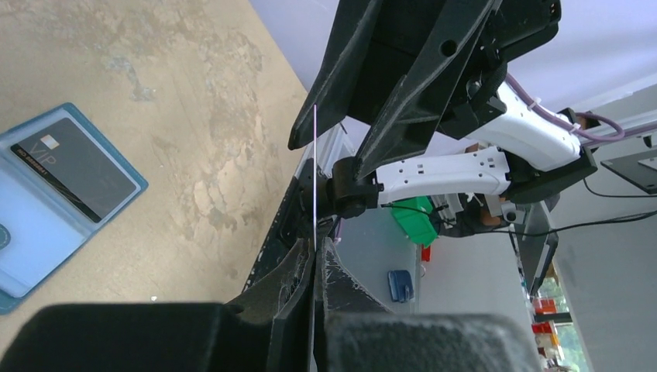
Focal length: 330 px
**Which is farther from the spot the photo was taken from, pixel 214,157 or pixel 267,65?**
Looks like pixel 267,65.

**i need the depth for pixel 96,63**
Pixel 96,63 sits about 34.3 centimetres away.

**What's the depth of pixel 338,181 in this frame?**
The camera is 51.9 centimetres from pixel 338,181.

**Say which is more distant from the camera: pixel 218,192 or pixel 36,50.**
The farther one is pixel 218,192.

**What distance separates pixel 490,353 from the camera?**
Maybe 3.0 centimetres.

